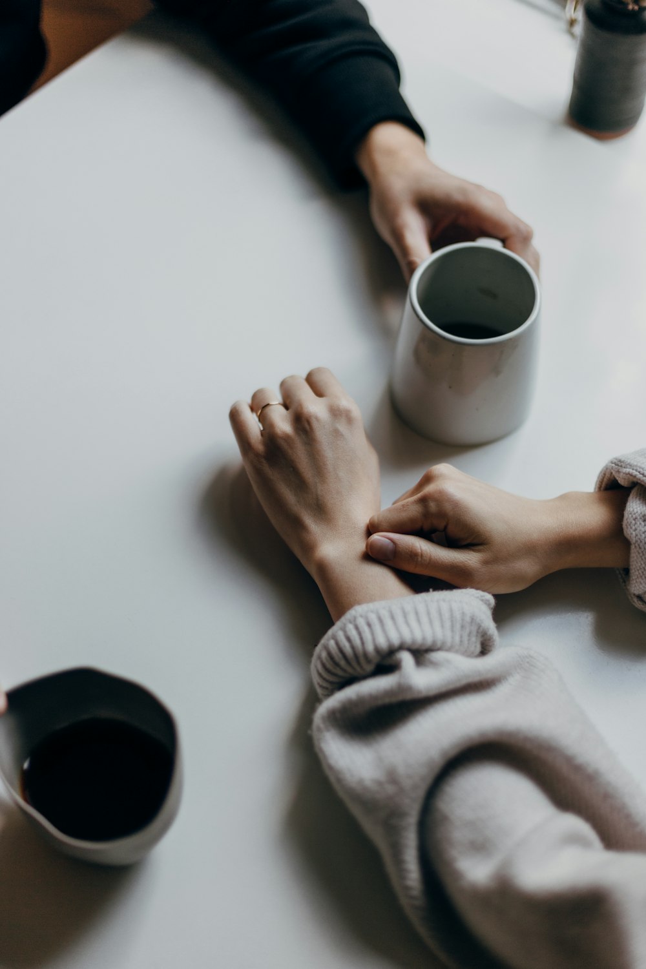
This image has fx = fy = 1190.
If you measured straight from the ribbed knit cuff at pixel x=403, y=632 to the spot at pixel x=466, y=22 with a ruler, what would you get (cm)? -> 58.9 centimetres.
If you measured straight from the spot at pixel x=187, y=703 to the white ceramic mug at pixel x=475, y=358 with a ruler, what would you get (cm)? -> 25.0 centimetres.
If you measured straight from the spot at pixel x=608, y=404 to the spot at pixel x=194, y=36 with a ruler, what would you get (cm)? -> 45.2 centimetres.
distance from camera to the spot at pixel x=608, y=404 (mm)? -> 756 millimetres.
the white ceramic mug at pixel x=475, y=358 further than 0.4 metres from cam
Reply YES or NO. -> YES.
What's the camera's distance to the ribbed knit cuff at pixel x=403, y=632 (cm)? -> 61.9 centimetres.
